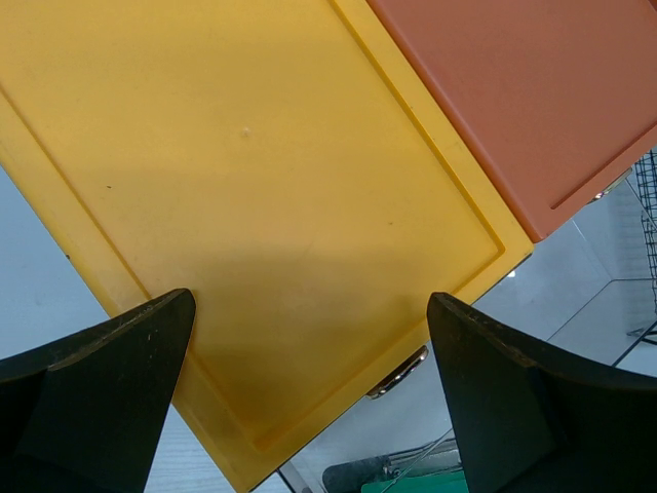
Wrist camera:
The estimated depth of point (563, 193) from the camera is 0.19 m.
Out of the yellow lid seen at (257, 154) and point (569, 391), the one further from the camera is the yellow lid seen at (257, 154).
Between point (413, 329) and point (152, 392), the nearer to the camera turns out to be point (152, 392).
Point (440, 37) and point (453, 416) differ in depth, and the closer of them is point (453, 416).
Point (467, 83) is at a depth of 0.19 m.
